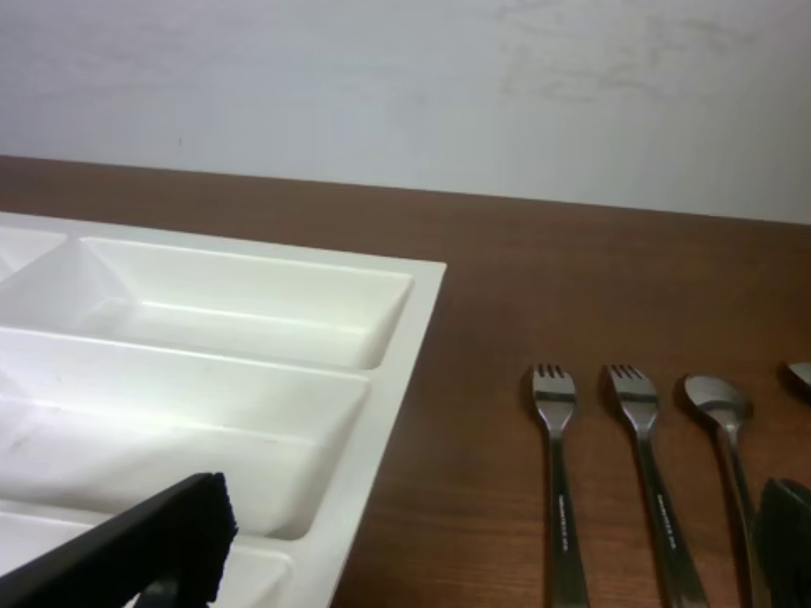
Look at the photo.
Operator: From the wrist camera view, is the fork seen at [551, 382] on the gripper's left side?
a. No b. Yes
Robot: a
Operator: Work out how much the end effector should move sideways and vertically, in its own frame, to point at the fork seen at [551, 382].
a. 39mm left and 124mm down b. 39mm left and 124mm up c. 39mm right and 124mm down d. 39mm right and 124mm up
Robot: c
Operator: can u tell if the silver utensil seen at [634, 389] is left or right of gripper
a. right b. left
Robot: a
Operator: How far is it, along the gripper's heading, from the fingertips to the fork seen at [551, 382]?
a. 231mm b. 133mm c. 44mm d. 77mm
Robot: a
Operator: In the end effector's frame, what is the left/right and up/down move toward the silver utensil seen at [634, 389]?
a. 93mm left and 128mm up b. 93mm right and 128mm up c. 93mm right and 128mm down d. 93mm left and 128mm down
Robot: c
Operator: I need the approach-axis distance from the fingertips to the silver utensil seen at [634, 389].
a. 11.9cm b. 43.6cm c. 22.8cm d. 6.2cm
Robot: c
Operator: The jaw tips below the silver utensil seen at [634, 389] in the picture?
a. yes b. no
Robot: a
